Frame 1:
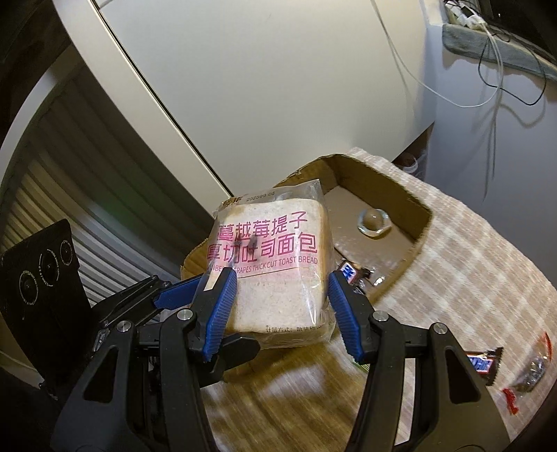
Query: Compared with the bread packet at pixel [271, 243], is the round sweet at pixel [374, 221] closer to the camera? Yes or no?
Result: no
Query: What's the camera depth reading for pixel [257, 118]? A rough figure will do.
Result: 25 cm
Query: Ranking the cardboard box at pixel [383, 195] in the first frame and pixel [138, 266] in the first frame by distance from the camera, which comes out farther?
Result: pixel [138, 266] in the first frame
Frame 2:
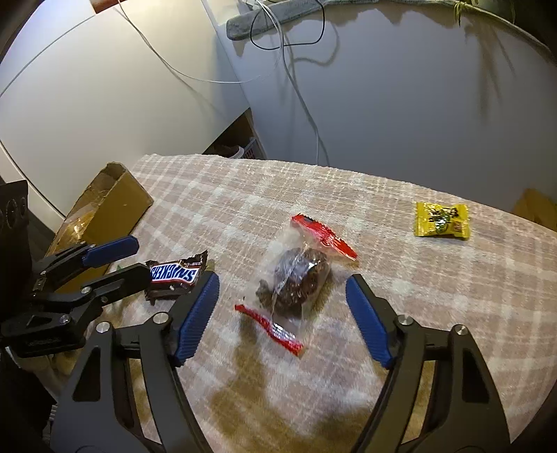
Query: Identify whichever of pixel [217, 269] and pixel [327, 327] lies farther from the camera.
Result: pixel [217, 269]
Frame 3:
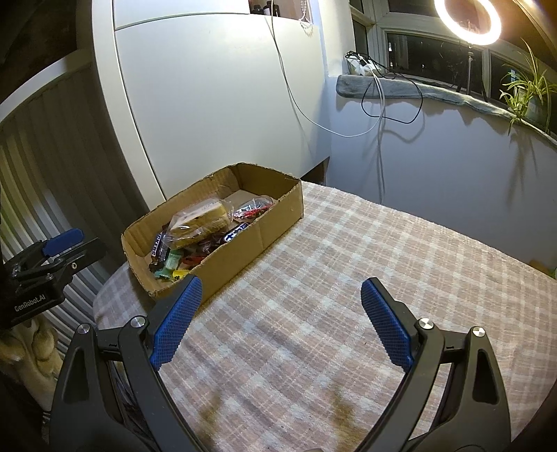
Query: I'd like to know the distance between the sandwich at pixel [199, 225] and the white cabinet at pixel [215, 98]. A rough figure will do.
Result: 27 cm
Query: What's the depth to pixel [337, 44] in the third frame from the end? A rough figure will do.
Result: 24 cm
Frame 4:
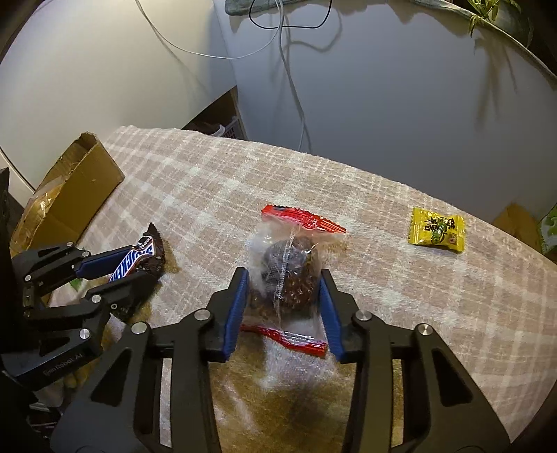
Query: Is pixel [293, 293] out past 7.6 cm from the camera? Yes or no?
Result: yes
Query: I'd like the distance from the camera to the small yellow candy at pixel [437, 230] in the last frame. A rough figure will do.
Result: 12 cm
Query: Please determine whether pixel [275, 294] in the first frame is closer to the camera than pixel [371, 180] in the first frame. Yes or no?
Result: yes
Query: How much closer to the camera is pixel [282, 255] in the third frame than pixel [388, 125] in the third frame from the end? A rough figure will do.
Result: 19 cm
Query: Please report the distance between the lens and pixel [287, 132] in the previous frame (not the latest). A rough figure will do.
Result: 57 cm
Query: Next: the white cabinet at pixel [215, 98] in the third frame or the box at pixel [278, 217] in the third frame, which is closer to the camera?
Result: the box
